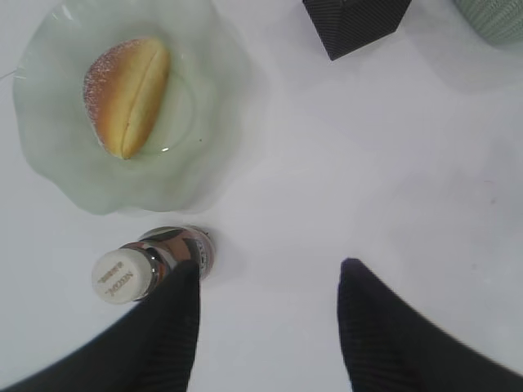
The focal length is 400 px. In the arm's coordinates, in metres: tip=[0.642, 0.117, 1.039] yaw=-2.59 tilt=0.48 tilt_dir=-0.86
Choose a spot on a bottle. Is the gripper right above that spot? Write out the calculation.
Bottle: pixel (129, 271)
Going straight down, the gripper lands at: (286, 243)
Error right in the image ≈ -0.089 m
Error up in the image ≈ -0.010 m
Image right, in the arm's axes = (cos(yaw), sin(yaw)) = (cos(-2.59), sin(-2.59)) = (-0.852, -0.524)
Image up, in the arm's axes = (-sin(yaw), cos(yaw)) = (0.524, -0.852)
Move = error right · image right + error up · image up = -0.089 · (-0.852, -0.524) + (-0.010) · (0.524, -0.852) = (0.071, 0.055) m
Target = tip + move = (0.642, 0.117) + (0.071, 0.055) = (0.713, 0.172) m
Distance to move = √(0.071² + 0.055²) = 0.090 m
Lined up (within 0.02 m)? 0.090 ≥ 0.02, so no
